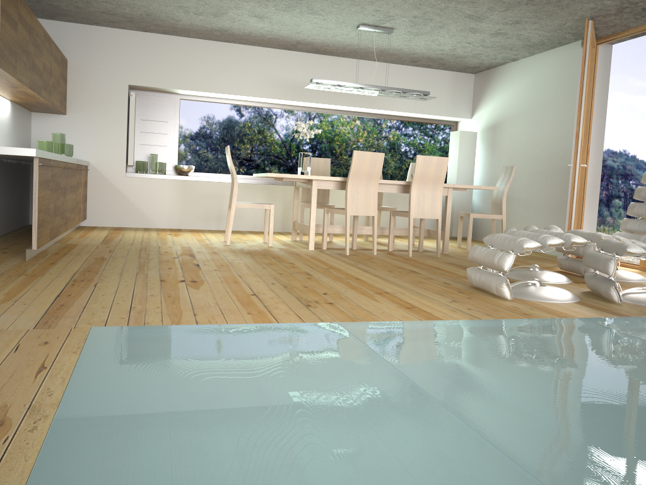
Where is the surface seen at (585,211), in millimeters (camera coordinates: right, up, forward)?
(3033, 160, 6471)

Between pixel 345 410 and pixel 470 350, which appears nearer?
pixel 345 410

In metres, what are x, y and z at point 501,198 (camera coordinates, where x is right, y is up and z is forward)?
(2.09, 0.32, 6.57)

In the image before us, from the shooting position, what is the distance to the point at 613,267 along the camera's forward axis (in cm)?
357

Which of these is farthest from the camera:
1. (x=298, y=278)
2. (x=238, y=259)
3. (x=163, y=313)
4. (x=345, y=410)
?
(x=238, y=259)

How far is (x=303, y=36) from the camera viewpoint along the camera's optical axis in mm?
6792

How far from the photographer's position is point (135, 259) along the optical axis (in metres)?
4.41

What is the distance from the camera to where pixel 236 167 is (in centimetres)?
787

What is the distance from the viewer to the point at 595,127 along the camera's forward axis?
642cm

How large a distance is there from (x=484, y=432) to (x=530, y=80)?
6.44 metres

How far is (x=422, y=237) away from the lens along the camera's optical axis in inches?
241

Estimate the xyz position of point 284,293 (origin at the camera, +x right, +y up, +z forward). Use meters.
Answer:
(-0.23, -0.41, 3.35)

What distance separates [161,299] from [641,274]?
4449mm

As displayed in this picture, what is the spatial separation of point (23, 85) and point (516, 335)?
168 inches

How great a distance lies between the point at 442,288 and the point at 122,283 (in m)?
2.09

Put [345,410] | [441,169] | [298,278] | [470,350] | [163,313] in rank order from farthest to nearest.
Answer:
[441,169] > [298,278] > [163,313] > [470,350] > [345,410]

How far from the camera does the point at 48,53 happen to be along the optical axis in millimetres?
5585

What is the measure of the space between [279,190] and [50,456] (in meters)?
6.44

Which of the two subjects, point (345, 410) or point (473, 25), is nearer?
point (345, 410)

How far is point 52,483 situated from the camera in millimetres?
1171

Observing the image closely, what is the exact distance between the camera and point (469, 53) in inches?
282

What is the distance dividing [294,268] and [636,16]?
4.10 metres

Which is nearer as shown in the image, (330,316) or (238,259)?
(330,316)
